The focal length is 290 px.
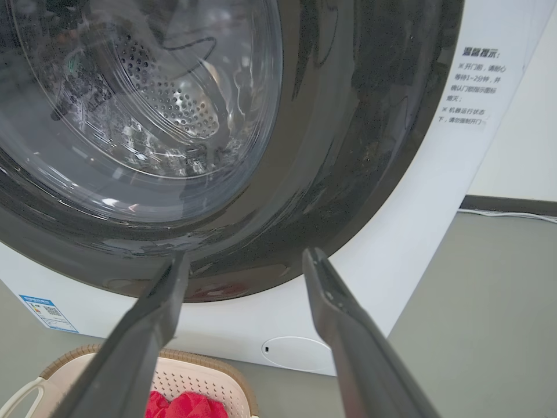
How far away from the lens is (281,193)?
231 millimetres

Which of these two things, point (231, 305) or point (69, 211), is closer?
point (69, 211)

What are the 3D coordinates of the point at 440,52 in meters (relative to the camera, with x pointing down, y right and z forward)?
(-0.082, 0.085, 0.159)

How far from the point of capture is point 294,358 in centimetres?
44.1

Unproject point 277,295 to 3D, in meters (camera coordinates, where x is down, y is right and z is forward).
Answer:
(0.102, -0.002, 0.341)

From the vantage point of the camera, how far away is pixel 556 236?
2.289 feet

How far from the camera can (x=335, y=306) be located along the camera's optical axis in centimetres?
7.9

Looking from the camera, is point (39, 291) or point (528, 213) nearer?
point (39, 291)

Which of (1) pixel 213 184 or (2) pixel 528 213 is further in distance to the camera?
(2) pixel 528 213

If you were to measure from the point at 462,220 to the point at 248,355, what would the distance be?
60.0 cm

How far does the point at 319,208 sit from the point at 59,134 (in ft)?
0.904

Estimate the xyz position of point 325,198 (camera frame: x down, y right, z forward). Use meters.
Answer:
(-0.008, 0.035, 0.226)

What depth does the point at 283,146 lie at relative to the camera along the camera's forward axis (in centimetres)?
20.6

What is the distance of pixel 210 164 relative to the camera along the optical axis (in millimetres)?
273

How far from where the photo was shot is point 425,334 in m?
0.527

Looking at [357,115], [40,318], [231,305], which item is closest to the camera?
[357,115]

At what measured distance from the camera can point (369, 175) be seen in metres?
0.209

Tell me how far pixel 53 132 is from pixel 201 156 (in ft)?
0.530

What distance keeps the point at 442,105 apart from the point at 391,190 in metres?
0.062

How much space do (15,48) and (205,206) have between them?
22.7 cm

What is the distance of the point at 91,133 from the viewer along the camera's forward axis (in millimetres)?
276

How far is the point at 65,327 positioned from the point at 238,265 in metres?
0.450

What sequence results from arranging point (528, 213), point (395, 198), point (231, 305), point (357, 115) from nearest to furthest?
point (357, 115)
point (395, 198)
point (231, 305)
point (528, 213)
